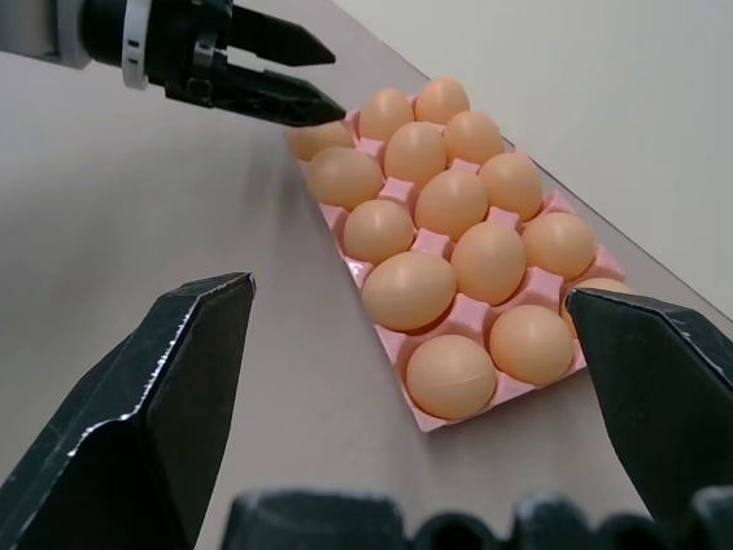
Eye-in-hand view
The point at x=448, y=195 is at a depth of 29.2 cm.
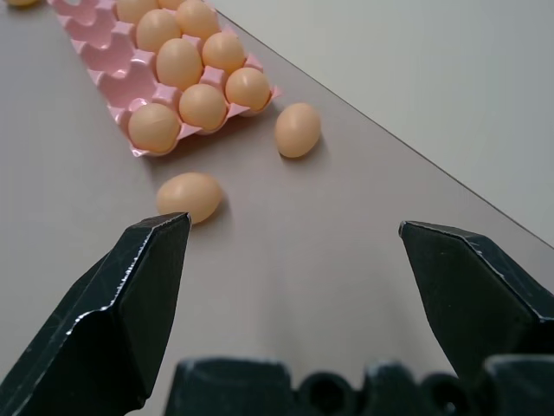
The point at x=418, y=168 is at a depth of 30.1 cm.
